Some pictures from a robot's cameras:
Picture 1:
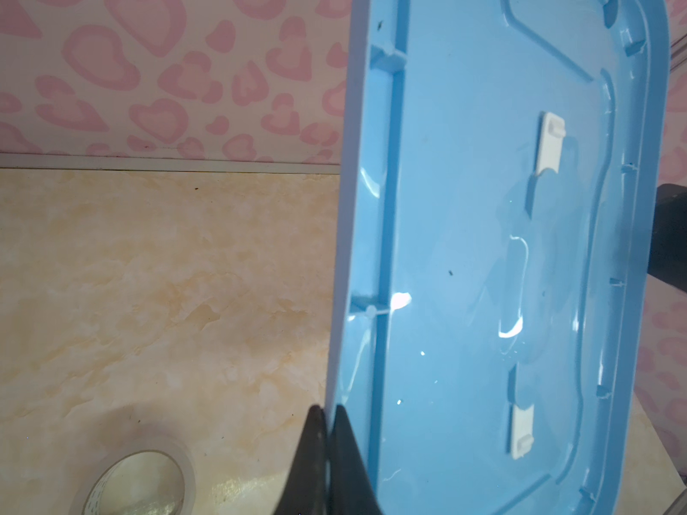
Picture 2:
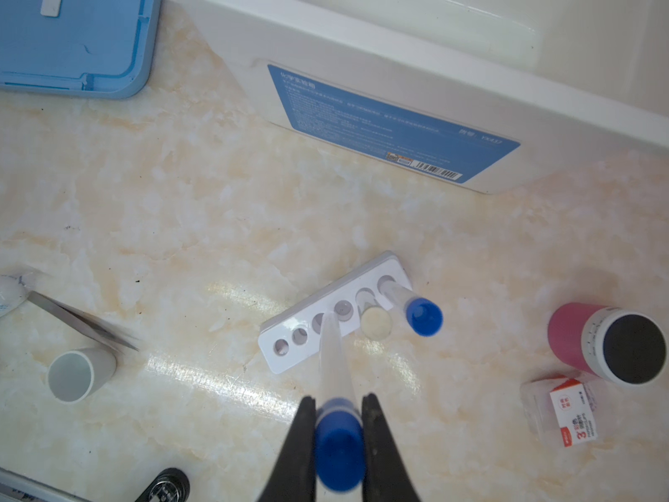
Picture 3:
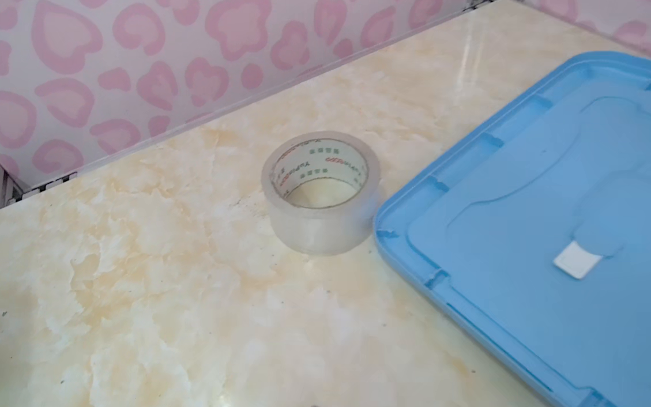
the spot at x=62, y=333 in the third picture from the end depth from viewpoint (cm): 30
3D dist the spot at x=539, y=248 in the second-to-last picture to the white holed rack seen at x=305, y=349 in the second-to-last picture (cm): 26
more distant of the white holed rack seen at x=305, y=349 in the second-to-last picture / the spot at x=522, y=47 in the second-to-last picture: spot at x=522, y=47 in the second-to-last picture
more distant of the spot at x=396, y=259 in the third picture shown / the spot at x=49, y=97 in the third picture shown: spot at x=49, y=97 in the third picture shown
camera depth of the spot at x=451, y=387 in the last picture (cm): 26
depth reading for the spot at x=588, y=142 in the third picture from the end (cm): 19
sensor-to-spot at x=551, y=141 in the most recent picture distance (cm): 38
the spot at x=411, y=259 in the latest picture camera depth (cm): 32
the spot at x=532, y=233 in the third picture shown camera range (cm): 32
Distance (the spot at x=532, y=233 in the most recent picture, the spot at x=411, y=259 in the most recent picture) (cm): 9
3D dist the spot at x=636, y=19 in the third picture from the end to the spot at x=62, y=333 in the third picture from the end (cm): 56
